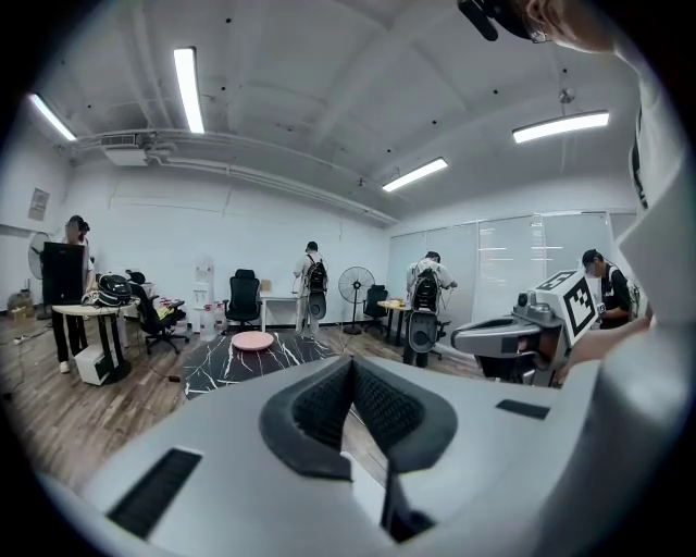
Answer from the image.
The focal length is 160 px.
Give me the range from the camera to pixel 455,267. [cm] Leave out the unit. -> 268.9
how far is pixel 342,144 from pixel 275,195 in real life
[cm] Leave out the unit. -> 164.5
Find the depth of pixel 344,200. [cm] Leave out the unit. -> 308.3
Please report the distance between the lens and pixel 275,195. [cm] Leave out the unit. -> 292.0
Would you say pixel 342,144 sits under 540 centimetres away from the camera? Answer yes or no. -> Yes.
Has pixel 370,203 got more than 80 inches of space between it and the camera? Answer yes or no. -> Yes.
